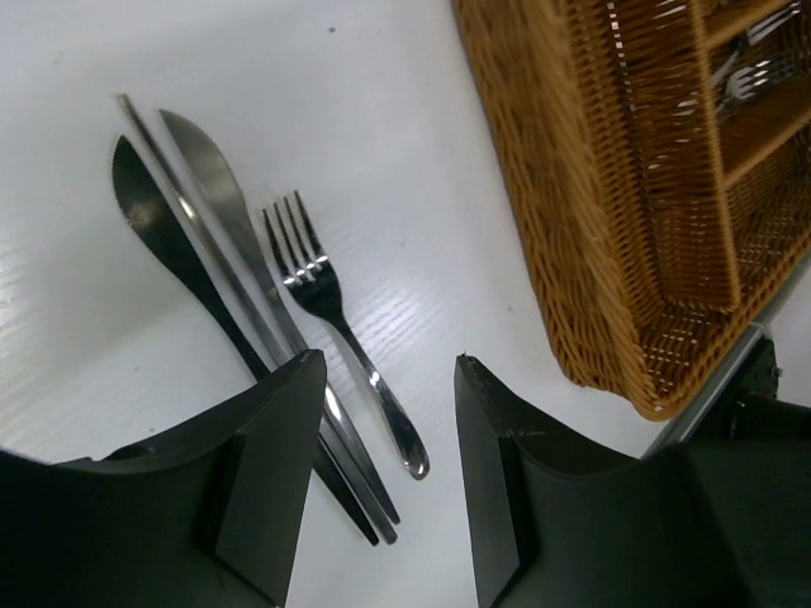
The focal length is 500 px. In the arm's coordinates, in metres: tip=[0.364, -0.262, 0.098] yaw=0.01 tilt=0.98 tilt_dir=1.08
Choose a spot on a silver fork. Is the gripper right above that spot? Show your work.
Silver fork: at (313, 285)
Where the gripper would land: (284, 335)
Error right in the image ≈ 0.013 m
Error up in the image ≈ 0.022 m
Image right, in the arm's axes = (cos(yaw), sin(yaw)) = (cos(0.01), sin(0.01)) = (1.000, 0.010)
Image up, in the arm's axes = (-sin(yaw), cos(yaw)) = (-0.010, 1.000)
Move = error right × image right + error up × image up = 0.013 × (1.000, 0.010) + 0.022 × (-0.010, 1.000) = (0.013, 0.022) m
New position = tip + move = (0.364, -0.262) + (0.013, 0.022) = (0.377, -0.240) m
Length of the move = √(0.013² + 0.022²) = 0.026 m
Lined up (within 0.02 m)? 0.026 ≥ 0.02, so no
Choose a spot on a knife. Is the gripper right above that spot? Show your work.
Knife: at (212, 174)
Where the gripper would land: (284, 335)
Error right in the image ≈ -0.029 m
Error up in the image ≈ 0.065 m
Image right, in the arm's axes = (cos(yaw), sin(yaw)) = (cos(0.01), sin(0.01)) = (1.000, 0.010)
Image up, in the arm's axes = (-sin(yaw), cos(yaw)) = (-0.010, 1.000)
Move = error right × image right + error up × image up = -0.029 × (1.000, 0.010) + 0.065 × (-0.010, 1.000) = (-0.030, 0.065) m
New position = tip + move = (0.364, -0.262) + (-0.030, 0.065) = (0.334, -0.197) m
Length of the move = √((-0.030)² + 0.065²) = 0.072 m
Lined up (within 0.02 m)? 0.072 ≥ 0.02, so no
